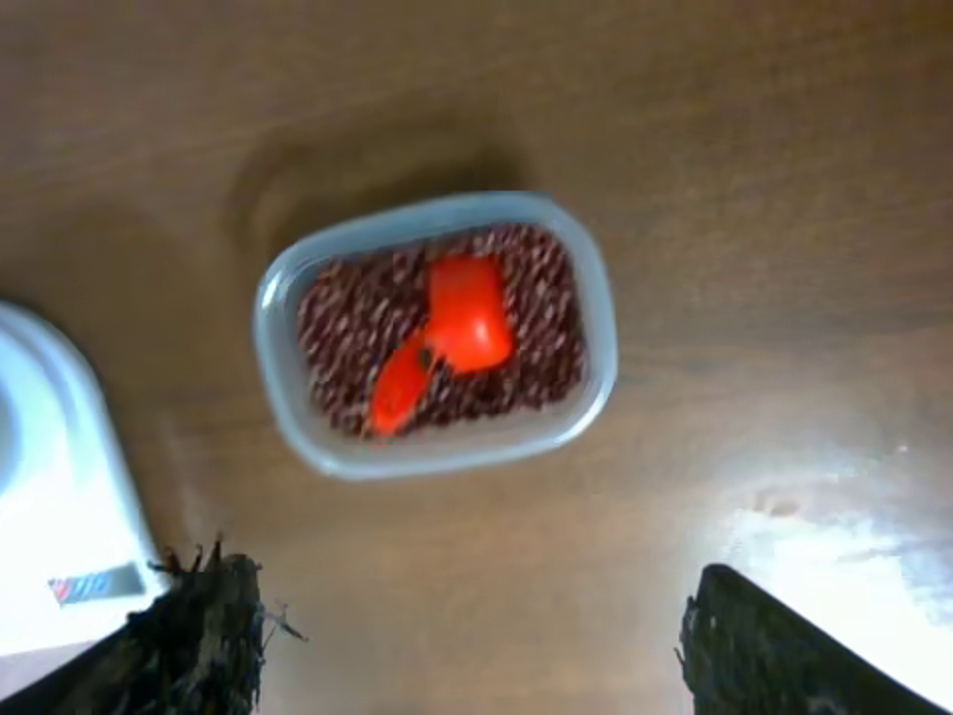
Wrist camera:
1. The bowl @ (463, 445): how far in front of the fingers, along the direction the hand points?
About 7.4 in along the axis.
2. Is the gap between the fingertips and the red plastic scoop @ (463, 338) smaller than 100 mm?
Nope.
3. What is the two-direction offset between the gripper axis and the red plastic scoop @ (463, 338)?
Shift 0.4 in left and 1.8 in down.
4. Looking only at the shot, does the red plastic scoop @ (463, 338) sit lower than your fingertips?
Nope.
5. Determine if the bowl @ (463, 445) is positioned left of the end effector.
Yep.
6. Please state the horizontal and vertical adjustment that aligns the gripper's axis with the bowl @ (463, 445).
It's 0.4 in left and 3.7 in down.
